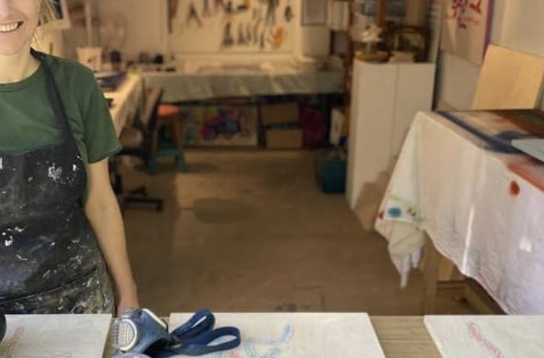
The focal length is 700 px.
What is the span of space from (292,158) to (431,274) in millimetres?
2660

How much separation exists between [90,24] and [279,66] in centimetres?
149

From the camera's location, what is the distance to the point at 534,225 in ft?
5.68

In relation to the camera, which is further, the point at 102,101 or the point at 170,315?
the point at 102,101

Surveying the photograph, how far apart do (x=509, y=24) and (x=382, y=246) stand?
1.29 m

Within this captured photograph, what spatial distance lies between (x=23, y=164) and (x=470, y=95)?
2484 mm

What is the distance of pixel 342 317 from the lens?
1087 mm

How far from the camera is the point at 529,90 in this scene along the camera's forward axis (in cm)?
251

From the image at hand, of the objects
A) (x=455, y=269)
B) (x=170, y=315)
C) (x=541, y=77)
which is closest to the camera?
(x=170, y=315)

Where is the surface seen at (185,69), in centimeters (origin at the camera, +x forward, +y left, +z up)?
(543, 67, 85)

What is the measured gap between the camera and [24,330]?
1.02 metres

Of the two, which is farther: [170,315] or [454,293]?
[454,293]

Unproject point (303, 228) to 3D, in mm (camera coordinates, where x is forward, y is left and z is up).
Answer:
(3808, -173, -268)

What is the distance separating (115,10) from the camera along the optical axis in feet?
17.6

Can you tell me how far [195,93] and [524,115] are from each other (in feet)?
10.3

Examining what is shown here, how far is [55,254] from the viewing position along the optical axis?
1.31 m

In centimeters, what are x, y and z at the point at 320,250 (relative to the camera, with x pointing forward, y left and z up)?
(351, -24, -36)

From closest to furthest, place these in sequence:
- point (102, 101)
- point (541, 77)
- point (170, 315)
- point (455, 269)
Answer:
point (170, 315) → point (102, 101) → point (541, 77) → point (455, 269)

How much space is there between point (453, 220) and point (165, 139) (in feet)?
10.8

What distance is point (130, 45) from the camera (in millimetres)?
5461

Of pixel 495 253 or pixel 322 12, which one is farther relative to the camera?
pixel 322 12

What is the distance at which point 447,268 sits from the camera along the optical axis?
298 centimetres

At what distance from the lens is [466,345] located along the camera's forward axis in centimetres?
102
